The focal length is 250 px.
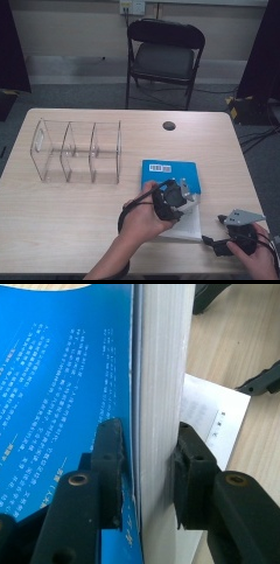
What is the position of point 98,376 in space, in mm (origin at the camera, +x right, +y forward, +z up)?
(-34, 206, 39)

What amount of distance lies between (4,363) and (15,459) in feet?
0.281

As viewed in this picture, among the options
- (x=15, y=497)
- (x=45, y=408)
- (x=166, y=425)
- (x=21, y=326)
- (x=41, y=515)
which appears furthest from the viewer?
(x=21, y=326)

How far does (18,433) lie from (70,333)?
3.83 inches

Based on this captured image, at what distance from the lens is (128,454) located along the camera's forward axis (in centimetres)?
9.3

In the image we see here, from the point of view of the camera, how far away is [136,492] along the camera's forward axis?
0.090m

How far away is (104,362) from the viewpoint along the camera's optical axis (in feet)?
0.686

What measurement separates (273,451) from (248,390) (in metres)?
0.049

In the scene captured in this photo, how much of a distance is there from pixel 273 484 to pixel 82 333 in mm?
191

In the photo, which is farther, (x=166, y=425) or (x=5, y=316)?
(x=5, y=316)

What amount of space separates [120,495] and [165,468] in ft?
0.067

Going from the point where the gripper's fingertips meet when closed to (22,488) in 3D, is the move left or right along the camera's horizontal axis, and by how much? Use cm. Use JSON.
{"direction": "left", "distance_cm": 8.6}

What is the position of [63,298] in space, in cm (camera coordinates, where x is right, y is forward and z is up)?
(-7.1, 22.7, 11.6)

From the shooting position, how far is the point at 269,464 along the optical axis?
188 mm

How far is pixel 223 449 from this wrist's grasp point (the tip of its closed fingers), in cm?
8.4

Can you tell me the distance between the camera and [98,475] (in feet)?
0.237

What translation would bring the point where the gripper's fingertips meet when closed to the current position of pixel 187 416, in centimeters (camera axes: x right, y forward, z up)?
(3.3, 6.8, 1.3)

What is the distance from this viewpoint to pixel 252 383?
178mm

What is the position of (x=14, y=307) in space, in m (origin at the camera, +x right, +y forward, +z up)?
(-0.116, 0.225, 0.108)

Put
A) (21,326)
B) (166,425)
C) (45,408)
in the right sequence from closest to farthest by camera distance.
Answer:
(166,425) < (45,408) < (21,326)

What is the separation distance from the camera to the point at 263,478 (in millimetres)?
185

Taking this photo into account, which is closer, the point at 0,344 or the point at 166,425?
the point at 166,425

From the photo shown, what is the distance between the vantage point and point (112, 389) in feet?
0.662

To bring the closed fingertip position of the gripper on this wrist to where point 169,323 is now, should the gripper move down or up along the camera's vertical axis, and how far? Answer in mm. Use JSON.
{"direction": "up", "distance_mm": 37}

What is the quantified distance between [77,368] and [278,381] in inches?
5.78

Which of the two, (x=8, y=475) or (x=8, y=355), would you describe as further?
(x=8, y=355)

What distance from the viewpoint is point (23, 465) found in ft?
0.604
